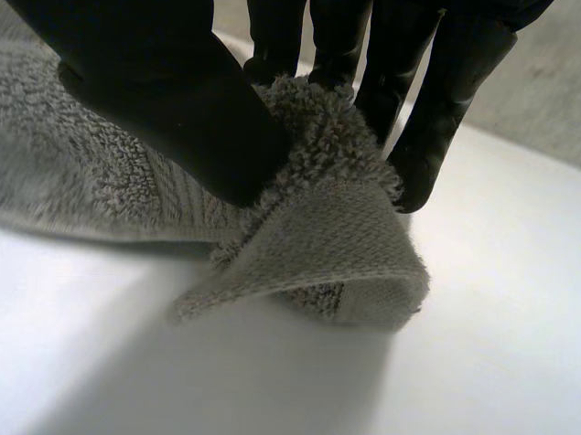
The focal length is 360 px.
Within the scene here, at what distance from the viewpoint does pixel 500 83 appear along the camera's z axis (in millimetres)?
573

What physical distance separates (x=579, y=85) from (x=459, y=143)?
19.9 centimetres

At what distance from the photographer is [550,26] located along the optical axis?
1.713 ft

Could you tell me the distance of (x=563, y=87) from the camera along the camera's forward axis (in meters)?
0.547

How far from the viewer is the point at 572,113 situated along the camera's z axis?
1.825 ft

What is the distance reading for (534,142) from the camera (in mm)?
590

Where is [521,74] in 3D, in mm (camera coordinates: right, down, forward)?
(360, -224, 559)

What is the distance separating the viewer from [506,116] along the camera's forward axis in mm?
589

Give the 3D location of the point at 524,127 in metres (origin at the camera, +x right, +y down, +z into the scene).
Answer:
(0.383, -0.148, 0.586)

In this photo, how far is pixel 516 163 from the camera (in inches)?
21.22

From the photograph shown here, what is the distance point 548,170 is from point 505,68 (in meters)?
0.172

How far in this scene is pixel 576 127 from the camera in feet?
1.843

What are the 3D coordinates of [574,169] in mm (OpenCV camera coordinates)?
(451, -77, 571)

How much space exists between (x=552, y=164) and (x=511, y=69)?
16.3 cm

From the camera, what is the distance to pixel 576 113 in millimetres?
554
